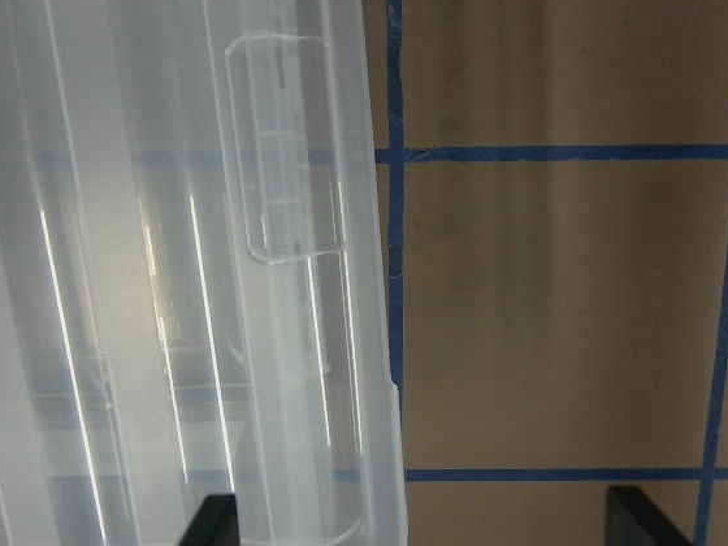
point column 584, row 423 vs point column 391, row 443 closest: point column 391, row 443
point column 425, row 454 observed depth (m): 0.456
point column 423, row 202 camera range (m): 0.419
